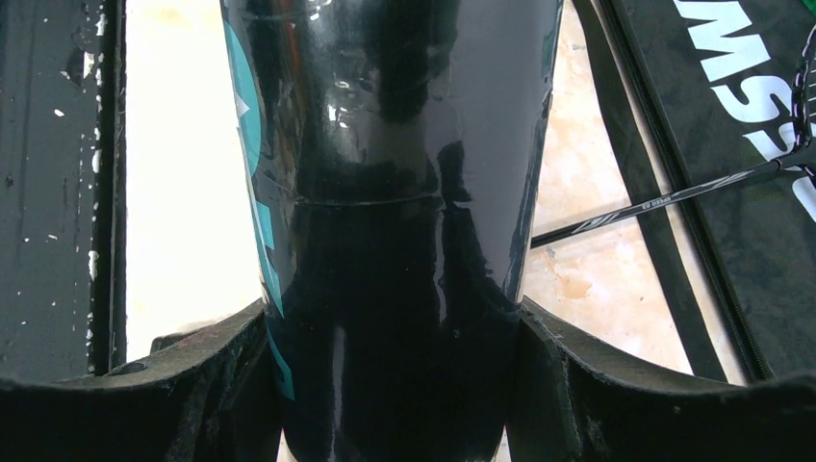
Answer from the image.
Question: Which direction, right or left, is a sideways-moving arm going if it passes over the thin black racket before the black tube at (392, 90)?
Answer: Left.

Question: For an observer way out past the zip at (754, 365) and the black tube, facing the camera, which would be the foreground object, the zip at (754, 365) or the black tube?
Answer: The zip.

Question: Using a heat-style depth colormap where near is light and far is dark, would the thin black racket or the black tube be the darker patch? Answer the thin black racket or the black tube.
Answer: The thin black racket.

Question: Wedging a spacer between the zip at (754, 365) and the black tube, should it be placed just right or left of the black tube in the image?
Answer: Right.

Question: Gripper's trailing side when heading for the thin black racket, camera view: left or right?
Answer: Left.

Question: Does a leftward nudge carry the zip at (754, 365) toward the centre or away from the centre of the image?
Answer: Toward the centre.

